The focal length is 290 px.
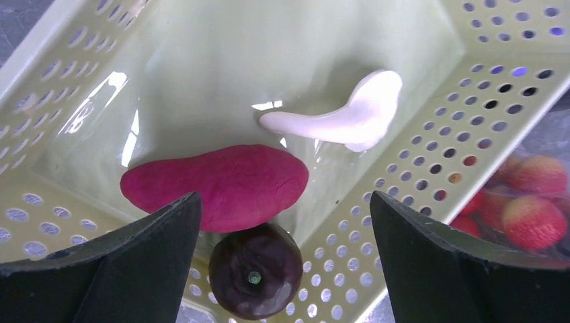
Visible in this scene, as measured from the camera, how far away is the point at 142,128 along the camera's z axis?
176 mm

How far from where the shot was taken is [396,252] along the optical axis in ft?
0.373

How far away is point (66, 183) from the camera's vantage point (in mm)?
172

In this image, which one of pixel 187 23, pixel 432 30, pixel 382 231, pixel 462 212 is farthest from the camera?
pixel 462 212

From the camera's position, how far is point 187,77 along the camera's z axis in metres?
0.176

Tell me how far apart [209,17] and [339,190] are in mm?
160

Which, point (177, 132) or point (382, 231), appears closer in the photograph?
point (382, 231)

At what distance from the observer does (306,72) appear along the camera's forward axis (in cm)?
20.2

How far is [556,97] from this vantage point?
0.559 feet

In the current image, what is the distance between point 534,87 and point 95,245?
0.236 meters

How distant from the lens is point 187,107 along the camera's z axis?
0.182 m

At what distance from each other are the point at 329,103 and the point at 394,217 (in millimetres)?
120

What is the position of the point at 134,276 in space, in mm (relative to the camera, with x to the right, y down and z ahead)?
(-45, 33, 84)

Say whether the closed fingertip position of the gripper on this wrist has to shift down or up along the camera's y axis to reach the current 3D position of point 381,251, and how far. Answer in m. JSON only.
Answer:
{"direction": "down", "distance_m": 0.022}

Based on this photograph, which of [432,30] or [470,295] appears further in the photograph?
[432,30]

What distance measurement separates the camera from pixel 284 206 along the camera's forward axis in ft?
0.620

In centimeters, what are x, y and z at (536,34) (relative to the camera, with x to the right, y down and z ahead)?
(14.7, -7.6, 17.2)

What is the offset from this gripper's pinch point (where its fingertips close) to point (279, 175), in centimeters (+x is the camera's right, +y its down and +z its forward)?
(-0.4, -1.0, 3.2)

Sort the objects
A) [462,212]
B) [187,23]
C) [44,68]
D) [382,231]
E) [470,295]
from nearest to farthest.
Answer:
1. [470,295]
2. [44,68]
3. [382,231]
4. [187,23]
5. [462,212]

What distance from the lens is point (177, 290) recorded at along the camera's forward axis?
0.116 meters

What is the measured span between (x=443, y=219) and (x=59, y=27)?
20.2 centimetres

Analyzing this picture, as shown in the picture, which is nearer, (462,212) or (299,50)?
(299,50)

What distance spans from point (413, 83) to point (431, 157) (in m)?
0.069

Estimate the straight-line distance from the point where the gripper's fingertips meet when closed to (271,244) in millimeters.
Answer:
53

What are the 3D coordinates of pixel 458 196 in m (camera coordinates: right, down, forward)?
(0.103, 0.021, 0.176)

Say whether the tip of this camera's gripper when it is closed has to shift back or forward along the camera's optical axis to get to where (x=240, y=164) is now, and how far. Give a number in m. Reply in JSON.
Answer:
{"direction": "forward", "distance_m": 0.029}

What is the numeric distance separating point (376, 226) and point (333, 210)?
0.111 metres
